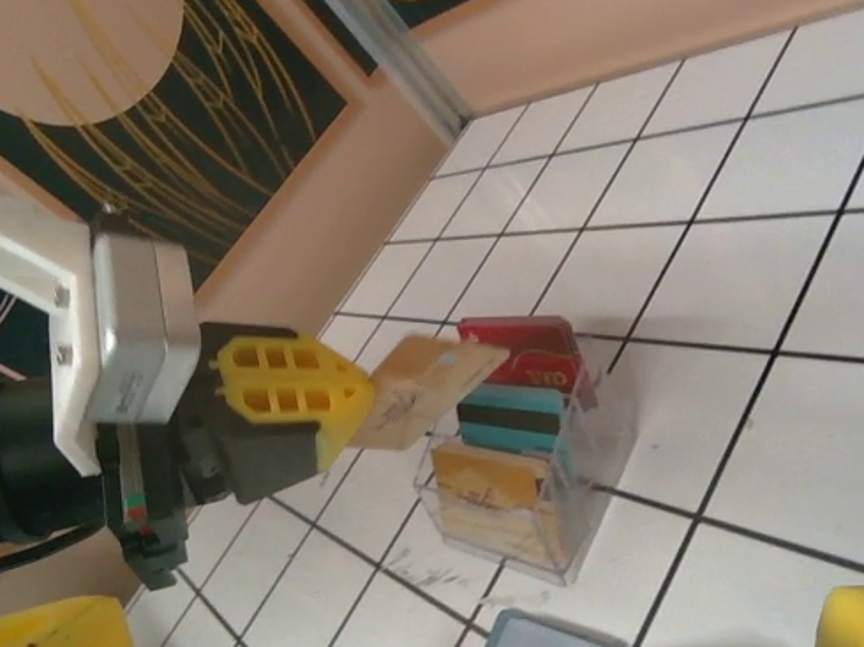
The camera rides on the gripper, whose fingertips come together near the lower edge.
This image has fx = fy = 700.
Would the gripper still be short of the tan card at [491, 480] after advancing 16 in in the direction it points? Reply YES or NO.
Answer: NO
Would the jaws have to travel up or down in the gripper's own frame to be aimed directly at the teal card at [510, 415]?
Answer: down
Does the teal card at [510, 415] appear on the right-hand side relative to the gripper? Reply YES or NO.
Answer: YES
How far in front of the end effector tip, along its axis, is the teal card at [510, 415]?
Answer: 27.0 cm
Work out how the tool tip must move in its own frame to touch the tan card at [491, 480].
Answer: right by 1.6 cm, down by 15.3 cm and forward by 25.0 cm
